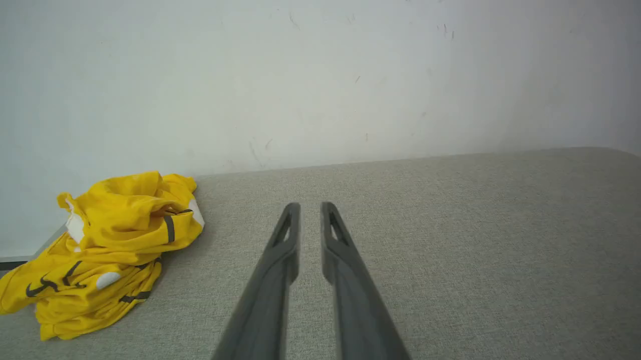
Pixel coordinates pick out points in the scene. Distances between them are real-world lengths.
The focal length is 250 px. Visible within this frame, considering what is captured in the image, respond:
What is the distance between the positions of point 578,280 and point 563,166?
281 millimetres

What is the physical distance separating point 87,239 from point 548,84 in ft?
2.726

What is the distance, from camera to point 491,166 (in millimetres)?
420

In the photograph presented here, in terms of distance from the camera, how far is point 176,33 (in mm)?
435

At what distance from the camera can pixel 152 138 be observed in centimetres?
54.5

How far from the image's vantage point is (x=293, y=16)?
0.434m

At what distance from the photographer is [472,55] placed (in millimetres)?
488

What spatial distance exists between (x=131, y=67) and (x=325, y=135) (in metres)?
0.403

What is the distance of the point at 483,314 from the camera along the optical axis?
0.679 feet

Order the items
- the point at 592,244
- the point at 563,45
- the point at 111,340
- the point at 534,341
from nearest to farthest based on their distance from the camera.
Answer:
the point at 534,341 < the point at 111,340 < the point at 592,244 < the point at 563,45

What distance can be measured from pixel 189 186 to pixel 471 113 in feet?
1.953

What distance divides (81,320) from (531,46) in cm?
79.9

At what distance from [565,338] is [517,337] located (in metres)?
0.041

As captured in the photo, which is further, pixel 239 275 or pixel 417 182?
pixel 417 182

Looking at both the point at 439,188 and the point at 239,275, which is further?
the point at 439,188

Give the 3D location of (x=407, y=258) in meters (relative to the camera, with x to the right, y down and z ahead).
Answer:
(0.093, 0.087, 0.256)

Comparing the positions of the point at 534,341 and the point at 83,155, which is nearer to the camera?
the point at 534,341

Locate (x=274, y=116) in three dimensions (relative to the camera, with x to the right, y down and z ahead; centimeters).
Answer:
(-9.5, -12.4, 53.5)

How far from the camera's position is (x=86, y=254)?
0.749 ft

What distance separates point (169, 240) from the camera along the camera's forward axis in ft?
0.796

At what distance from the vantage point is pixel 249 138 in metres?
0.559

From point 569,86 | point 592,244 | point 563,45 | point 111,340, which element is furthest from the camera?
point 569,86

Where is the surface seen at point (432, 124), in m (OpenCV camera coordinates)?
(0.263, -0.116, 0.567)
